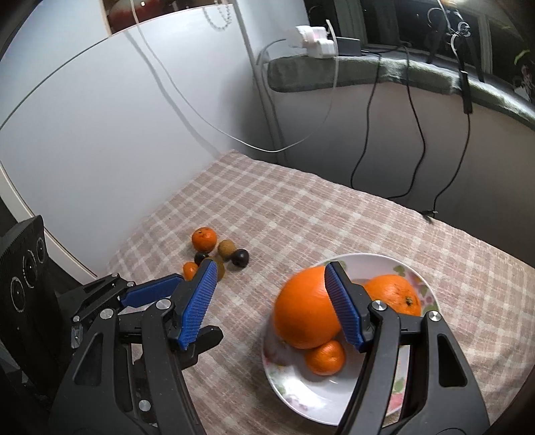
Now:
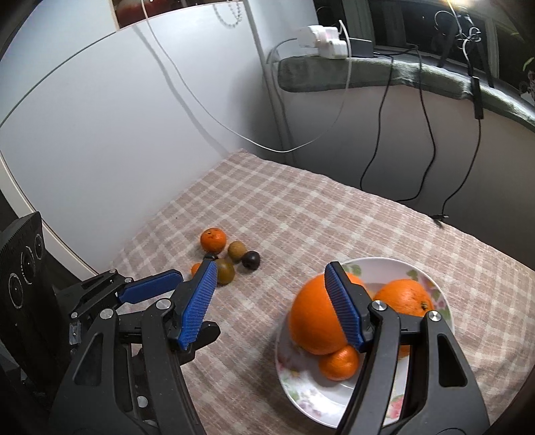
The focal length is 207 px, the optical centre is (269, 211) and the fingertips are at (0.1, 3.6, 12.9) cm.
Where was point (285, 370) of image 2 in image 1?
[271, 364]
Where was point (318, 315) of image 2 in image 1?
[303, 310]
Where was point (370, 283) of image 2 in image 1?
[356, 279]
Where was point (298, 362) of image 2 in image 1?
[284, 357]
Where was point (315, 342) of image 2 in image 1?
[298, 336]
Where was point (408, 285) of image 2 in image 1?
[393, 280]
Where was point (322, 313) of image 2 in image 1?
[307, 308]
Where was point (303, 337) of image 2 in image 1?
[286, 331]
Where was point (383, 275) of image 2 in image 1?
[369, 270]
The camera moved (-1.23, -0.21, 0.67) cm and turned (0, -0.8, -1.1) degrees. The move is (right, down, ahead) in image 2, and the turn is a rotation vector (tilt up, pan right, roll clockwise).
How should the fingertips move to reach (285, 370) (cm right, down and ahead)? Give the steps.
Same point in image 1: (271, 364)
Lens distortion: too large to triangulate
Depth ≈ 14.0 cm
Right of the camera ≈ 1.4 cm
Down from the camera ≈ 13.9 cm
Offset = (right, down, depth) - fingertips = (1.4, 13.9, 14.0) - (0.1, 3.6, 12.9) = (1.3, 10.3, 1.1) cm
Between the fingers? no
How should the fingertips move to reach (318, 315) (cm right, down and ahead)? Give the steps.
Same point in image 1: (303, 310)
Lens distortion: too large to triangulate
Depth ≈ 13.1 cm
Right of the camera ≈ 3.5 cm
Down from the camera ≈ 7.4 cm
Offset = (right, down, depth) - fingertips = (3.5, 7.4, 13.1) - (0.1, 3.6, 12.9) = (3.4, 3.8, 0.2) cm
Between the fingers? no
